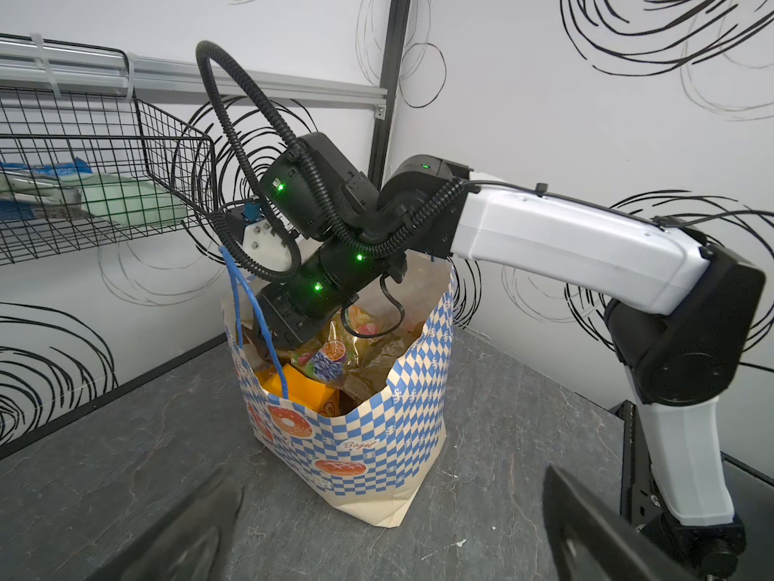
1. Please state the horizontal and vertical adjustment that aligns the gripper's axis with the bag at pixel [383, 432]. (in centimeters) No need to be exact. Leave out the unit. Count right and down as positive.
[-1, 15]
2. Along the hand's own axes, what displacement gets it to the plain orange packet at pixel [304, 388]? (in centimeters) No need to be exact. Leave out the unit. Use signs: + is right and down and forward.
[-9, 14, 20]
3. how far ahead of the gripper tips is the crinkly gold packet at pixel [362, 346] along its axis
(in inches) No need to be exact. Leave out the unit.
11
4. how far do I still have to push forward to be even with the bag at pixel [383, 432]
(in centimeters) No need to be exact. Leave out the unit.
16
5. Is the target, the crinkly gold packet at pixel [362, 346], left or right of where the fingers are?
left
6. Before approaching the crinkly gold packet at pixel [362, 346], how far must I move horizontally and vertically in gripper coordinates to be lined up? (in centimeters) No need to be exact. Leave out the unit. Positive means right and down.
[-3, 15]
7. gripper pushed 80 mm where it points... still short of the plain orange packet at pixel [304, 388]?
yes
